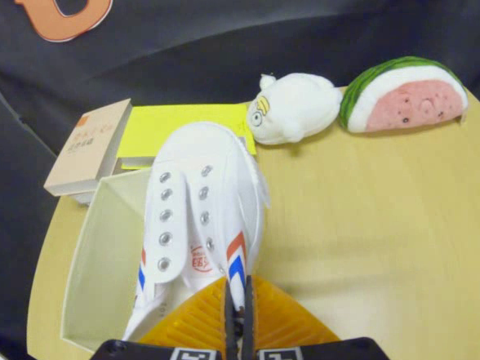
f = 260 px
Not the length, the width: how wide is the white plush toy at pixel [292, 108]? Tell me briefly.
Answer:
18.0 centimeters, roughly.
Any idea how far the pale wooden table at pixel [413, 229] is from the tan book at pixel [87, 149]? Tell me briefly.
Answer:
About 63.5 centimeters, straight-line.
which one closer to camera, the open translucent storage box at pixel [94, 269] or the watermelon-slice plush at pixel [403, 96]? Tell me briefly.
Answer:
Going with the open translucent storage box.
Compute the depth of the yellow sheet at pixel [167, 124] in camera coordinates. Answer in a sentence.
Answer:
The yellow sheet at pixel [167, 124] sits about 52.0 centimeters away.
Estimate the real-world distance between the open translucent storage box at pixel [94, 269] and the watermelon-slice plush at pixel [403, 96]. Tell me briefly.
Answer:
Approximately 59.6 centimeters.
